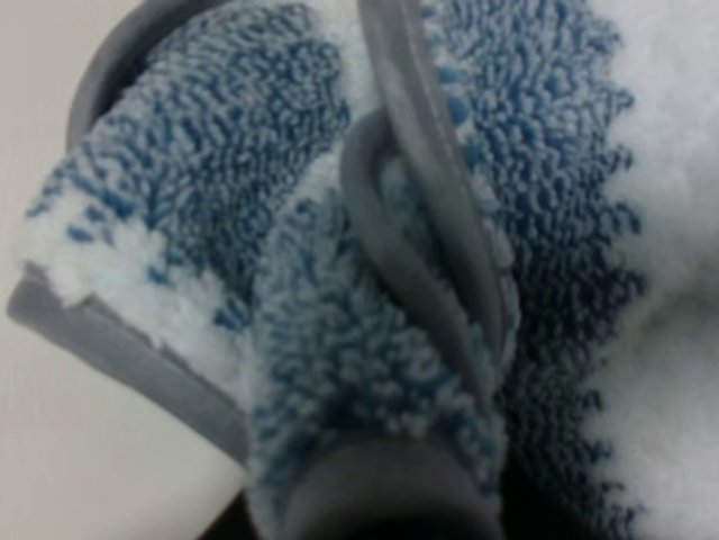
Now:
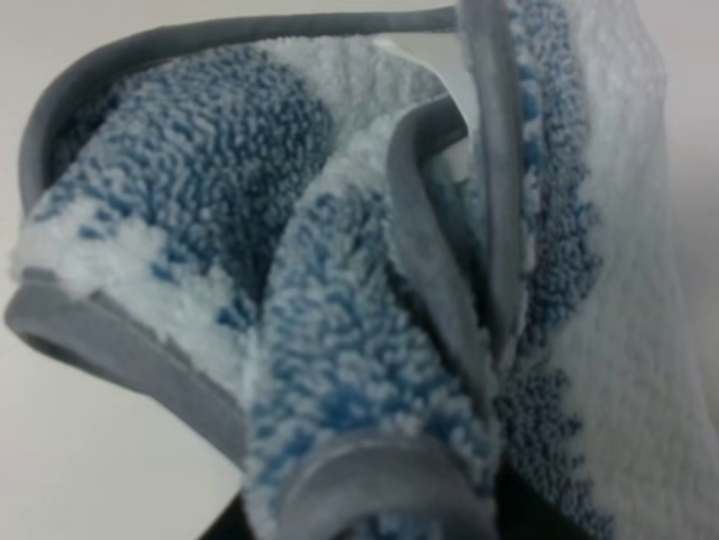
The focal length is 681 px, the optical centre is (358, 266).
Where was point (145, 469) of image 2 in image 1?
out of view
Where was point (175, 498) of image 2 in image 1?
out of view
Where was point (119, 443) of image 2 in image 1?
out of view
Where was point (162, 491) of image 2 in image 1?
out of view
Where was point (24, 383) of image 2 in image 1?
out of view
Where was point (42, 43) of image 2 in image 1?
out of view
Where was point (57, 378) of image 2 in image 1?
out of view
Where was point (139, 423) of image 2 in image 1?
out of view
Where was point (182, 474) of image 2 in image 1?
out of view
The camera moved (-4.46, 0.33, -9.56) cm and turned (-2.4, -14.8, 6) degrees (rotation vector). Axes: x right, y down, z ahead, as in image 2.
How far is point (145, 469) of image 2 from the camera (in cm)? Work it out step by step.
Match in image 1: out of view, so can't triangulate
Depth by eye ≈ 19.4 cm
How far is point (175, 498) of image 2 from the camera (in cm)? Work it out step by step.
Match in image 1: out of view, so can't triangulate
Depth by eye ≈ 19.6 cm
